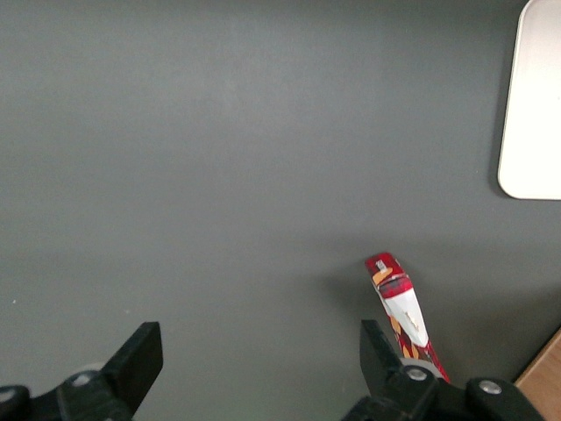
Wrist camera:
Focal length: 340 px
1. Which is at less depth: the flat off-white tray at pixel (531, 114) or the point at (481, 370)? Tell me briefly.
The flat off-white tray at pixel (531, 114) is in front.
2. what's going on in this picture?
two black gripper fingers reach over a plain grey surface with a slim red and white packet near the right one, part of a pale tray in the top right and a bit of something wooden in the bottom right.
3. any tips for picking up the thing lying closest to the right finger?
grip it gently across its narrow width so you don't crush whatever's inside.
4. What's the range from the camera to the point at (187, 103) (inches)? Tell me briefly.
The point at (187, 103) sits about 19.9 inches away.
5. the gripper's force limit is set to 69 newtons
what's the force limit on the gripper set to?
69 newtons
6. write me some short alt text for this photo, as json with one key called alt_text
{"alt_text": "a narrow red and white packet on a grey surface, near a black robot gripper"}
